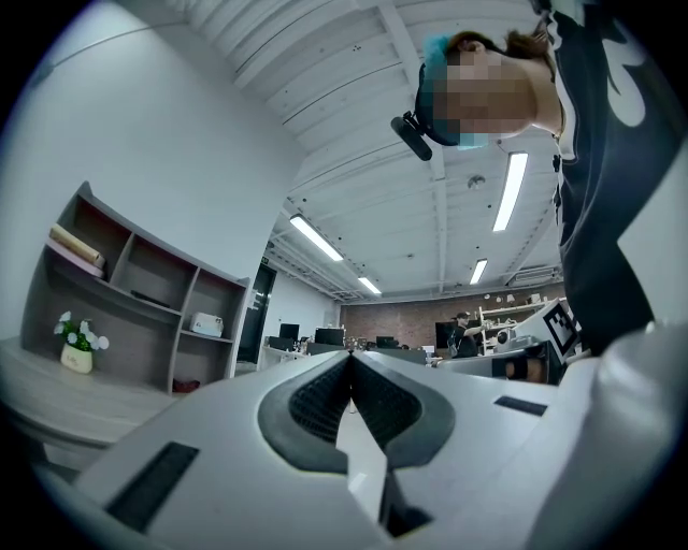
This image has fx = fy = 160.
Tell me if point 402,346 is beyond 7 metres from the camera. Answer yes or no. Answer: no
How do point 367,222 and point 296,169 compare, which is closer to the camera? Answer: point 296,169
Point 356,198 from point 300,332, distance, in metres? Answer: 3.80 metres
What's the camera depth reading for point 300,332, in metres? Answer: 4.34 metres
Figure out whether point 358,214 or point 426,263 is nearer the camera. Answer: point 358,214
